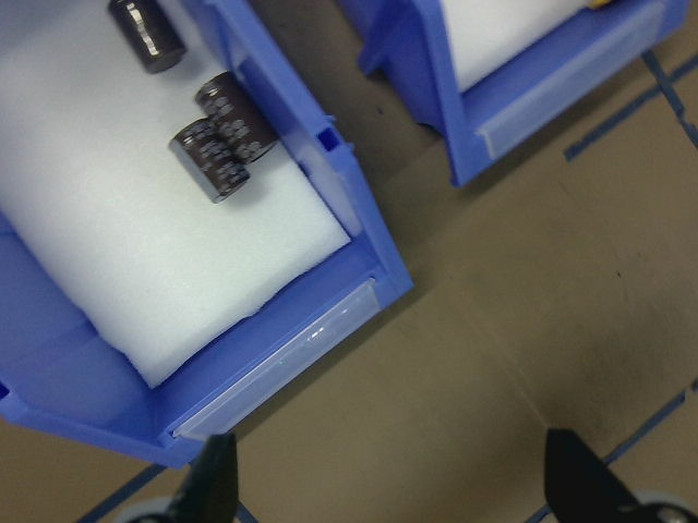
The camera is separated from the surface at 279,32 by 36 centimeters.
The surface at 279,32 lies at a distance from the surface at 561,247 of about 27 centimeters.
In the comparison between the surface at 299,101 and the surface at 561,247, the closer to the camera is the surface at 299,101.
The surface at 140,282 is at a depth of 34 centimeters.
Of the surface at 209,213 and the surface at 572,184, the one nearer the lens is the surface at 209,213.
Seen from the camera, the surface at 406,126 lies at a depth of 38 centimeters.
